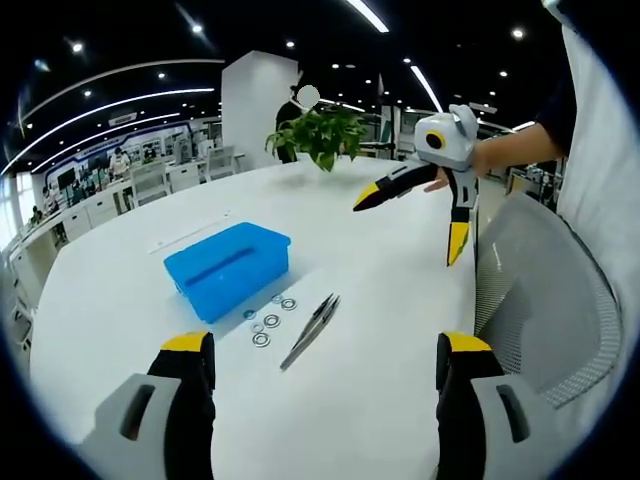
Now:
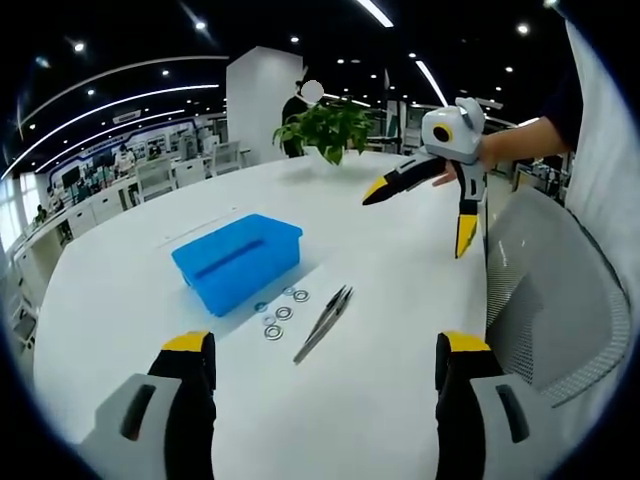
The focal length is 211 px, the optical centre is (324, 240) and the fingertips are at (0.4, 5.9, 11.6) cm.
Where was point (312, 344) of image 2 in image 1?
[298, 352]
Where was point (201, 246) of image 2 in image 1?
[192, 253]
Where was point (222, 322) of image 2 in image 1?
[212, 328]
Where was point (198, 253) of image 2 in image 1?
[189, 260]
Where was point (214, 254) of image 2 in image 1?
[205, 262]
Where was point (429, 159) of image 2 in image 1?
[421, 166]
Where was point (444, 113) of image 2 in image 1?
[437, 120]
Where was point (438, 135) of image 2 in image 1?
[431, 142]
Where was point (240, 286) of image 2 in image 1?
[230, 294]
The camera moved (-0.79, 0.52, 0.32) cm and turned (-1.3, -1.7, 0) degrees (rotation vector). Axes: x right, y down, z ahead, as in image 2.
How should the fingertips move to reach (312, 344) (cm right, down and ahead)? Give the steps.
In image 1: (298, 352)
Lens distortion: too large to triangulate
Estimated depth ≈ 19.5 cm
Right of the camera ≈ -1.2 cm
Down from the camera ≈ 10.5 cm
Offset = (right, down, depth) − fingertips = (-1.2, 10.5, 19.5) − (0.4, 5.9, 11.6) = (-1.6, 4.6, 7.9) cm
Between the fingers? no
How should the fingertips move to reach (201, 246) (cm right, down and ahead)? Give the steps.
In image 1: (192, 253)
Lens distortion: too large to triangulate
Estimated depth ≈ 28.7 cm
Right of the camera ≈ -18.9 cm
Down from the camera ≈ 0.9 cm
Offset = (right, down, depth) − fingertips = (-18.9, 0.9, 28.7) − (0.4, 5.9, 11.6) = (-19.3, -5.0, 17.1) cm
Between the fingers? no
